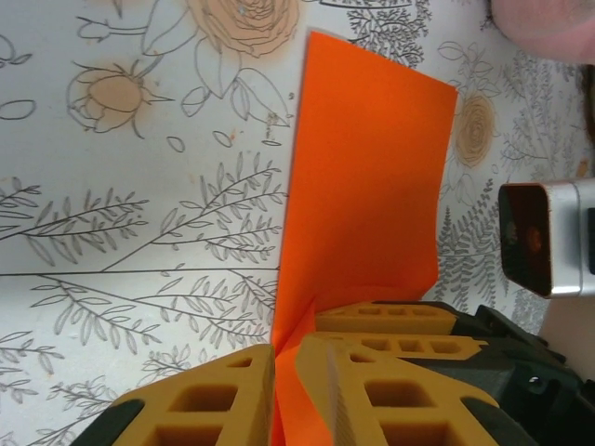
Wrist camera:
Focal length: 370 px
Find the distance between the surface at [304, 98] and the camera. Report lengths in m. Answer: 0.135 m
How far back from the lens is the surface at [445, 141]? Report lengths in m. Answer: 0.188 m
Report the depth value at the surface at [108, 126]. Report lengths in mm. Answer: 102 mm
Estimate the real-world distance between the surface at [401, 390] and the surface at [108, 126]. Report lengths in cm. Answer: 9.9 cm
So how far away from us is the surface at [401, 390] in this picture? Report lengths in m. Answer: 0.072 m
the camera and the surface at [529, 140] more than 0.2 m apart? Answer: Yes
